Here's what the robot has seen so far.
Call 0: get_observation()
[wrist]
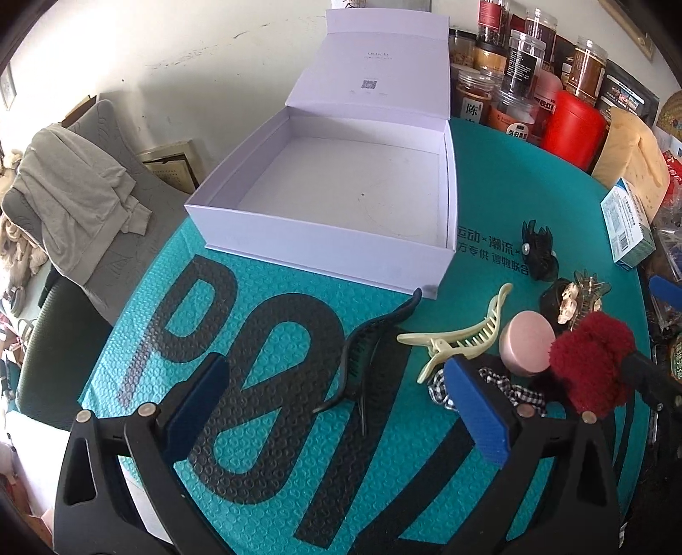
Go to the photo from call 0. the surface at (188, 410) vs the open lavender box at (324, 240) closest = surface at (188, 410)
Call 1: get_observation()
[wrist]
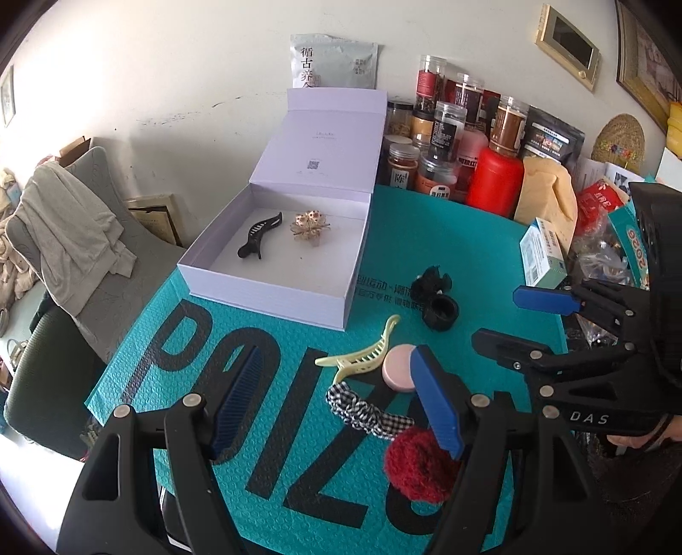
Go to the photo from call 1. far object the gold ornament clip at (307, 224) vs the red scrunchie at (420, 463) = gold ornament clip
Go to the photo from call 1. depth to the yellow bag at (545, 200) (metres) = 0.38
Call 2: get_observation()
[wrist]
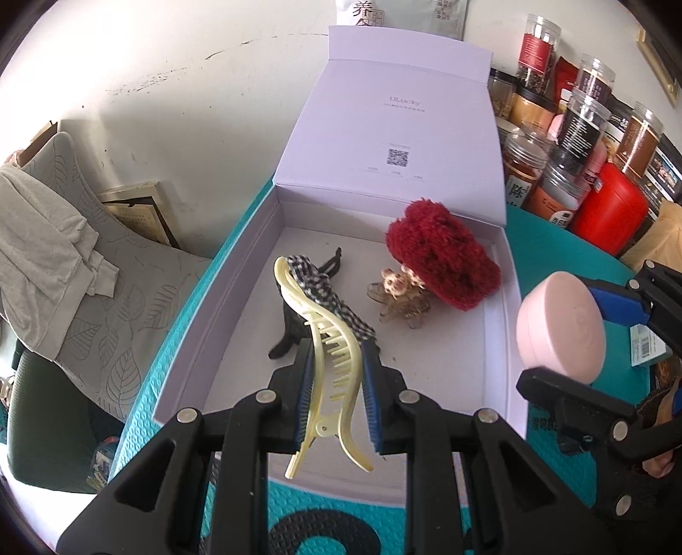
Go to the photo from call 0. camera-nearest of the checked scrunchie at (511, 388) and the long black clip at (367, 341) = checked scrunchie
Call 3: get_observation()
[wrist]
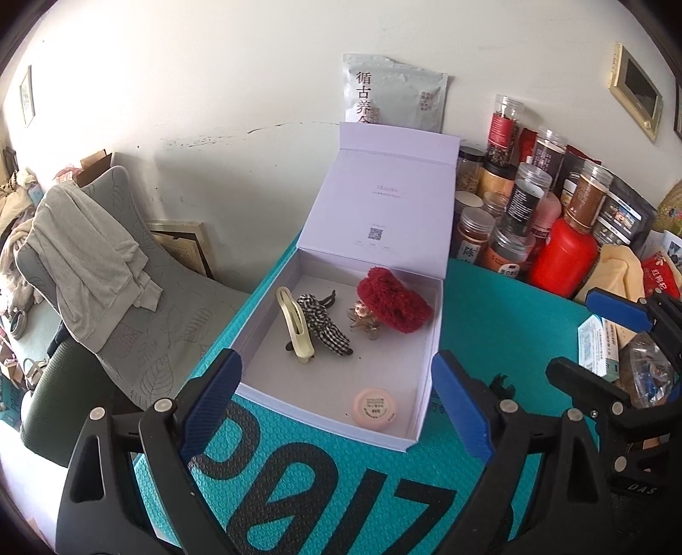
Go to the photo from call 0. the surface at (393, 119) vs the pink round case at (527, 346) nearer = pink round case at (527, 346)
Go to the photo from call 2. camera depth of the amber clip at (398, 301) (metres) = 0.20
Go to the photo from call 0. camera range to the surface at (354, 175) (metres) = 0.30
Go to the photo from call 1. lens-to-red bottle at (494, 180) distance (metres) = 0.41
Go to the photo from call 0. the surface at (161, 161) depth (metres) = 0.70
